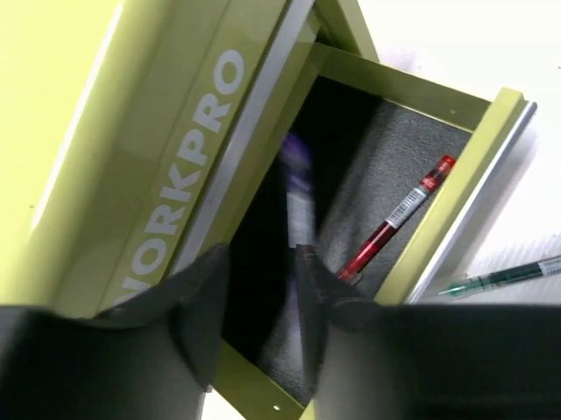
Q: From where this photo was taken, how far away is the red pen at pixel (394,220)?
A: 234 millimeters.
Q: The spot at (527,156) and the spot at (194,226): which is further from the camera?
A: The spot at (527,156).
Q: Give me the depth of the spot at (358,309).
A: 77 millimeters.
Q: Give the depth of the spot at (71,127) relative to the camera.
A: 115 millimeters.
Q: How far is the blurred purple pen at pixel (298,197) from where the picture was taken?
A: 277 millimeters.
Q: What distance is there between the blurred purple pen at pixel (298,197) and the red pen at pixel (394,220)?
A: 78 millimeters.
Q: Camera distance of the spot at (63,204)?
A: 118 millimeters.
